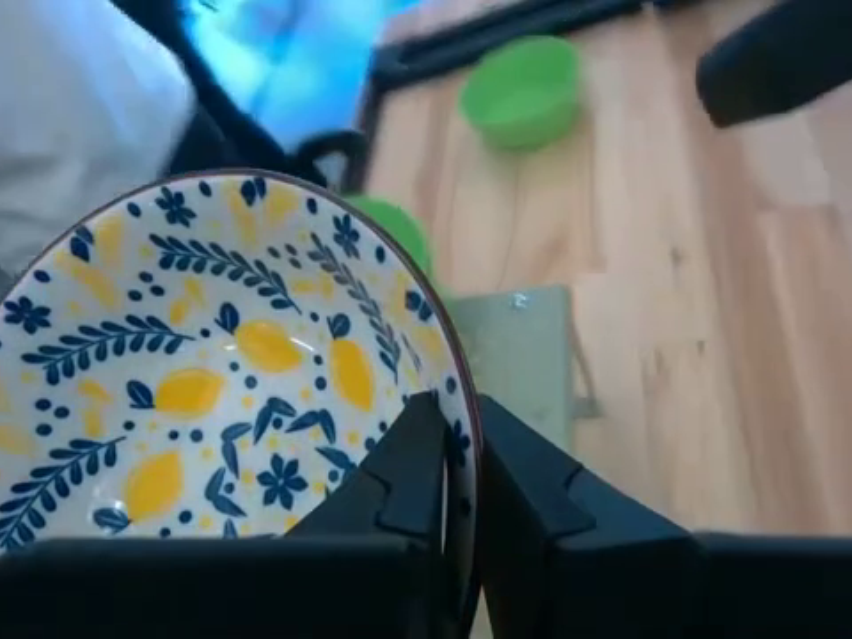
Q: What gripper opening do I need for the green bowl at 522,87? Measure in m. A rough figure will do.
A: Probably around 0.12 m.
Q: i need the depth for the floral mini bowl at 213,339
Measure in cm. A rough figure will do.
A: Somewhere near 15 cm.
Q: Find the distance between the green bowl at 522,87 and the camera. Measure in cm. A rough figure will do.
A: Roughly 58 cm from the viewpoint.
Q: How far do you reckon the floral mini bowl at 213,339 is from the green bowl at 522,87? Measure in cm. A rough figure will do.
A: Somewhere around 53 cm.
